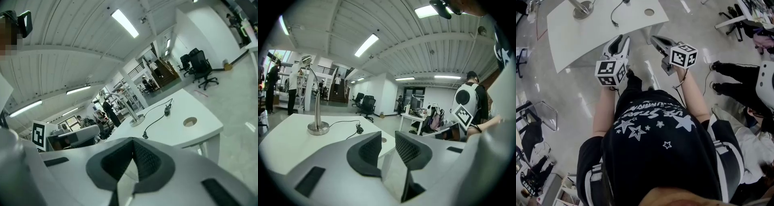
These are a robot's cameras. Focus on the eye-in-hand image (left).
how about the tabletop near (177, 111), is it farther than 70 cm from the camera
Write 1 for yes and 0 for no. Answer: 0
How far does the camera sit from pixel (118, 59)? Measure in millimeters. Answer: The depth is 3125 mm.
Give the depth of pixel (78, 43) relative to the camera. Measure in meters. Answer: I'd say 1.350 m.
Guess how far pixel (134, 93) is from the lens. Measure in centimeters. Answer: Estimated at 381.0 cm.
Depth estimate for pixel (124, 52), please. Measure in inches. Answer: Looks like 118.1 in.
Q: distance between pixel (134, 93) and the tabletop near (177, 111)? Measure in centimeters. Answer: About 348.6 cm.
